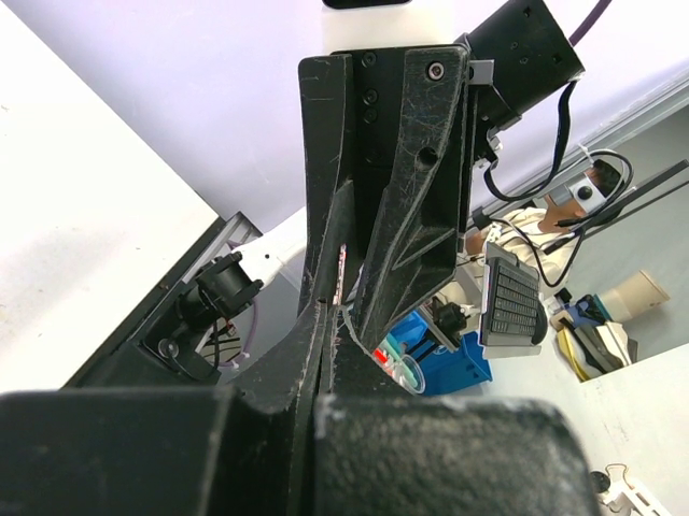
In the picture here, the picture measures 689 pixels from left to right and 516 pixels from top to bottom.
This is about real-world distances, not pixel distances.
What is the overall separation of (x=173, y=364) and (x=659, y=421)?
91.77 inches

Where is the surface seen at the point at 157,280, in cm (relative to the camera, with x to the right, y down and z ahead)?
(-28.1, 2.6, 64.4)

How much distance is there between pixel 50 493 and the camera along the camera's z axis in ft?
0.10

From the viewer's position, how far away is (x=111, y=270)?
58.8cm

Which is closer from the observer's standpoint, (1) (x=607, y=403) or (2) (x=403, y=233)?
(2) (x=403, y=233)

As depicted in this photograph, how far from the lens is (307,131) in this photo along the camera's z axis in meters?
0.18

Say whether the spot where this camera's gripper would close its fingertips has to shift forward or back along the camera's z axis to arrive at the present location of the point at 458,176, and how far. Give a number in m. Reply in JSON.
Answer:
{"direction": "forward", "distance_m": 0.030}

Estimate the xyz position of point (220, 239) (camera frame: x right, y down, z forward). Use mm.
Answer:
(-231, -45, 800)

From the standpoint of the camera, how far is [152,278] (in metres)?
0.64

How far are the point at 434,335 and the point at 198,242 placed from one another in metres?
1.03

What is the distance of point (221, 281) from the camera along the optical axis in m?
0.56

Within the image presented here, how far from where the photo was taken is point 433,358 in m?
2.74

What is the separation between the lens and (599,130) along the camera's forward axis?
0.69 m

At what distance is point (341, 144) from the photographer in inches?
6.75

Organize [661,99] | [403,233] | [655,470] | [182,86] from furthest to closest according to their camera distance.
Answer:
[655,470] > [182,86] > [661,99] > [403,233]

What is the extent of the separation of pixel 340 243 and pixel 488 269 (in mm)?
565

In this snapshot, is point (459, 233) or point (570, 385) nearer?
point (459, 233)

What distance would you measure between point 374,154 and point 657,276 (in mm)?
3356

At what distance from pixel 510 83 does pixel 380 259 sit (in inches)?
5.31

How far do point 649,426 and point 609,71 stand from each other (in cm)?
203.7

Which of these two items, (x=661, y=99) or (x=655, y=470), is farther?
(x=655, y=470)

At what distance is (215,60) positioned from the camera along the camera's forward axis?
2.354 feet

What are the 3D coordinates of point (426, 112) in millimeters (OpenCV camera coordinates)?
(32, -57, 158)

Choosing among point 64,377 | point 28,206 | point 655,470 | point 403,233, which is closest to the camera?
point 403,233

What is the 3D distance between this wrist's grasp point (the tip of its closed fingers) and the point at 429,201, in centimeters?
7.3

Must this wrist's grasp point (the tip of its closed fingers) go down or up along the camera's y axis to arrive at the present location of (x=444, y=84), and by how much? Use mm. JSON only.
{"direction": "up", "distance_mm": 83}

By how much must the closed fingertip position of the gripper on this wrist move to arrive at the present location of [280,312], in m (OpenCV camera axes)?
(-0.116, 0.080, 0.686)
